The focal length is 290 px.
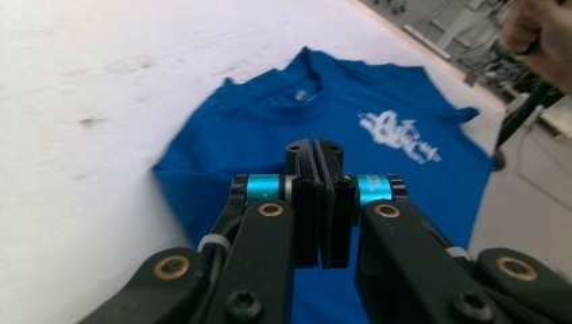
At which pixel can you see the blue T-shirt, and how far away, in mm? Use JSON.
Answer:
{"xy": [377, 87], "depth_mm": 350}

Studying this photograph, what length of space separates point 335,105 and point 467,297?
0.871 ft

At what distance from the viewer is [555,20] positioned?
27.4 centimetres

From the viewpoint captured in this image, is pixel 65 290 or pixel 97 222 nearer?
pixel 65 290

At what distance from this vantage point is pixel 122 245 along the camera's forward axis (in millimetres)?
156

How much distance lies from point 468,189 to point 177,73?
0.302m

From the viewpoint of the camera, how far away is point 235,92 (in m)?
0.242

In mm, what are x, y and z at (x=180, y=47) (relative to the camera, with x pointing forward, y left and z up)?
(276, 101, 108)

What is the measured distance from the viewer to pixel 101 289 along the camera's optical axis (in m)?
0.140

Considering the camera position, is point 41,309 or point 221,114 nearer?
point 41,309

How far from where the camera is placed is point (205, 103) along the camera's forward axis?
0.223 metres

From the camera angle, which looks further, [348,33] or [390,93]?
[348,33]

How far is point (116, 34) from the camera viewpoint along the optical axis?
25.7cm

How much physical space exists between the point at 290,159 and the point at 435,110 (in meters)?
0.335

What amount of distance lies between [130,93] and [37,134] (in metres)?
0.065

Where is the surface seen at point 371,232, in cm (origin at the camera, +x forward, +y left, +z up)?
(7.0, -2.0, -1.7)

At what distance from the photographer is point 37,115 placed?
184 millimetres

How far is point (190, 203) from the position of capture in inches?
6.91
